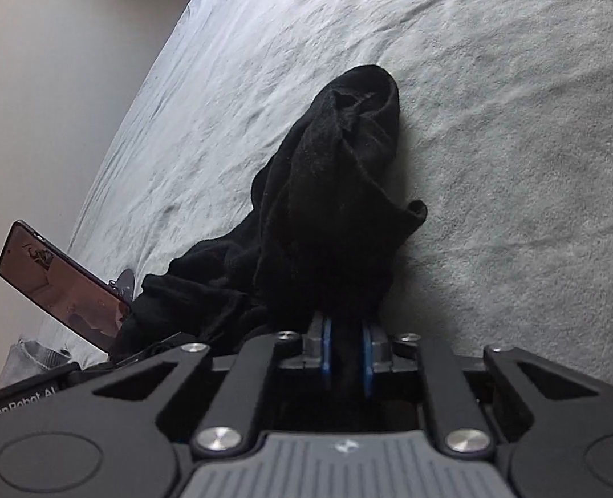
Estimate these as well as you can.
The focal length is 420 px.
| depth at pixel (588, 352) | 0.096 m |
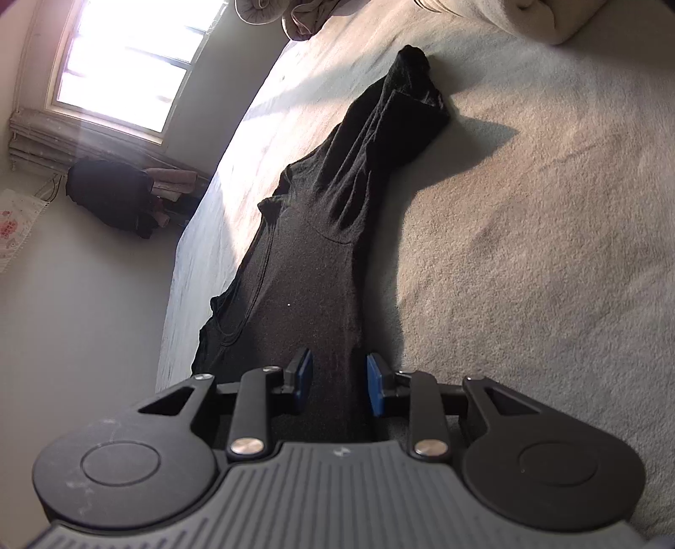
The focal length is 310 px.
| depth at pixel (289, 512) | 0.041 m |
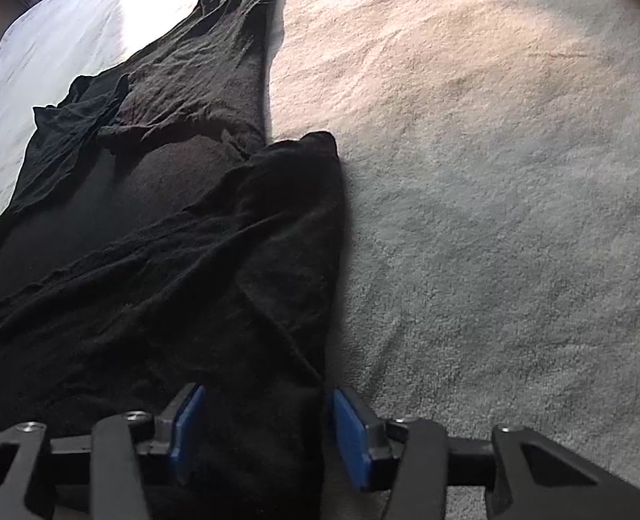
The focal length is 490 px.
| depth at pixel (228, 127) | 0.263 m |
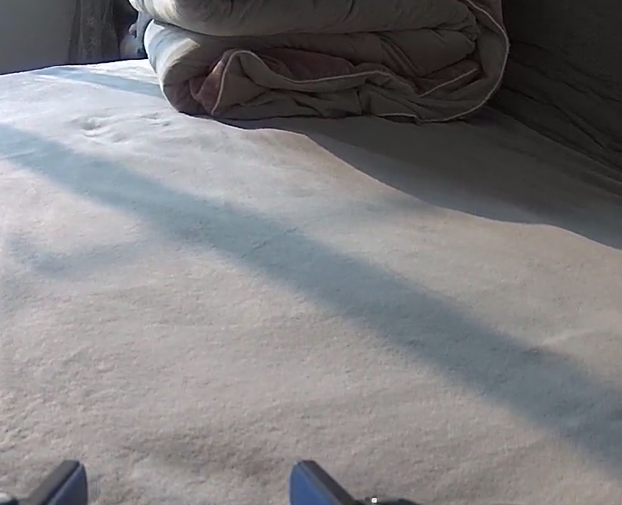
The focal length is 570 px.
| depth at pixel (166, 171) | 0.490 m |
